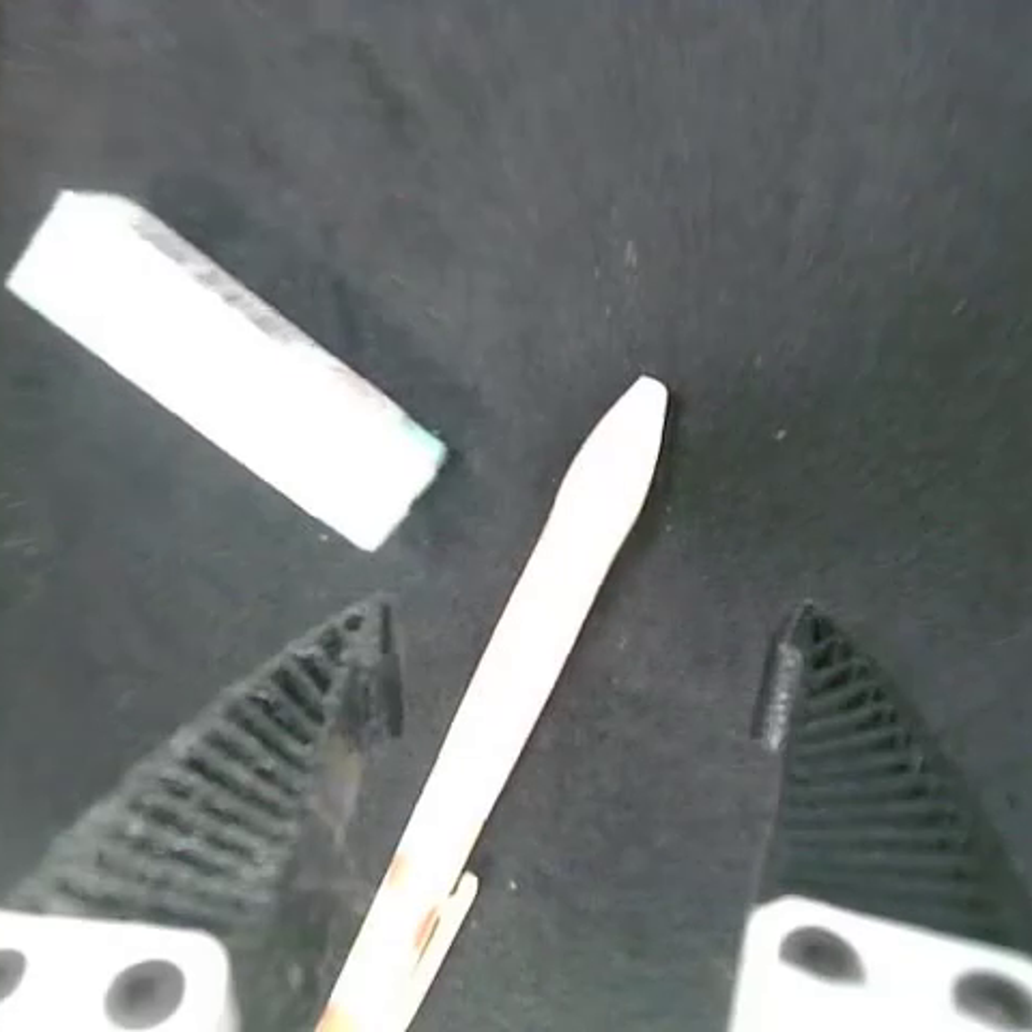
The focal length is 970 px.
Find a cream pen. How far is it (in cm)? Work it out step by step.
Location: (525, 613)
Edges: (462, 695), (533, 726)
Size in the image = √((533 - 462)² + (726 - 695)²) = 77 px
Real size ≈ 1.3 cm
Depth = focal length · real size / size in the image = 970 · 1.3 / 77 = 16.4 cm
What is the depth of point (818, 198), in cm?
13.7
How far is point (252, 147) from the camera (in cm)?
14.4
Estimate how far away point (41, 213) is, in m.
0.15
